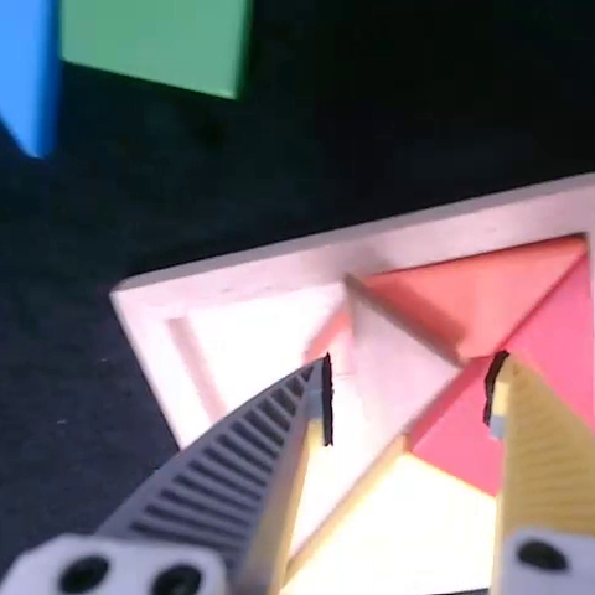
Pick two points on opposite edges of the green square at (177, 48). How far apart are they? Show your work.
Physical span ≈ 3.8 cm
Opposite edges: (62, 48), (246, 48)
Span in the image = 246 − 62 = 184 px
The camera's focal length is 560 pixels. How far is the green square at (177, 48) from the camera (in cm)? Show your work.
Depth = focal length × physical span ÷ span in the image = 560 × 3.8 ÷ 184 = 11.6 cm
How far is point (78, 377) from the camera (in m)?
0.164
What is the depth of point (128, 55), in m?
0.116
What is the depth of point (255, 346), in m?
0.153
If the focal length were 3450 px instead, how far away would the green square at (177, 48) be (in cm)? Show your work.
Depth = focal length × physical span ÷ span in the image = 3450 × 3.8 ÷ 184 = 71.2 cm
